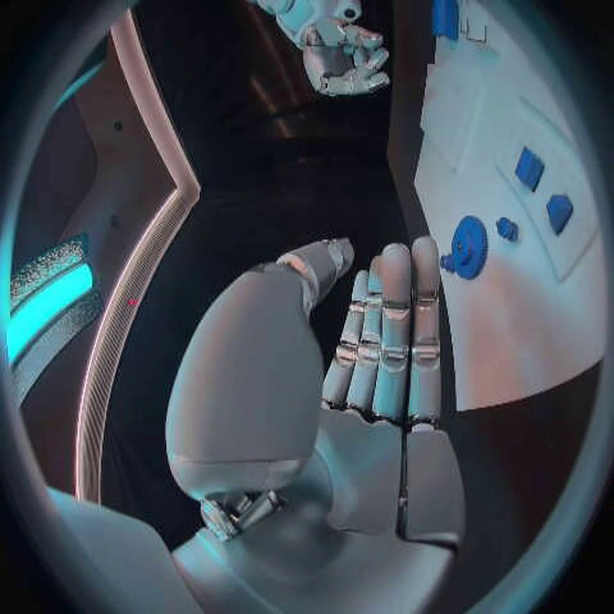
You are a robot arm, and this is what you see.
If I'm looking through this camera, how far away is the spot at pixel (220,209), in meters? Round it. 1.10
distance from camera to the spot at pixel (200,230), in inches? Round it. 41
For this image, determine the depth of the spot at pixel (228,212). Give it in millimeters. 1060
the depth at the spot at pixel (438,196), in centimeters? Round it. 21
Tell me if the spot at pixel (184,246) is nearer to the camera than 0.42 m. No
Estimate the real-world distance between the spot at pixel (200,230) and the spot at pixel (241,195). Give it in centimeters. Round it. 36
